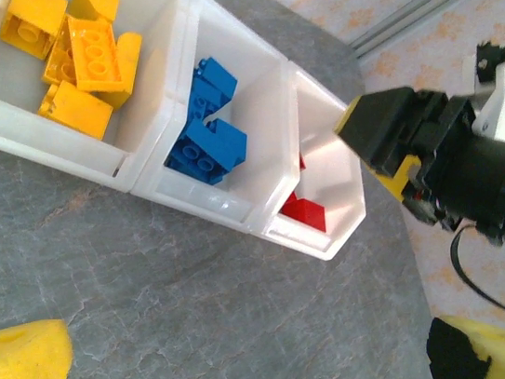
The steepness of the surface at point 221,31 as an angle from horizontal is 88 degrees.
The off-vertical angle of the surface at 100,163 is 50 degrees.
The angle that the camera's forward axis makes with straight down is 49 degrees.
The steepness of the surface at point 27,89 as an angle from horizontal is 1 degree.
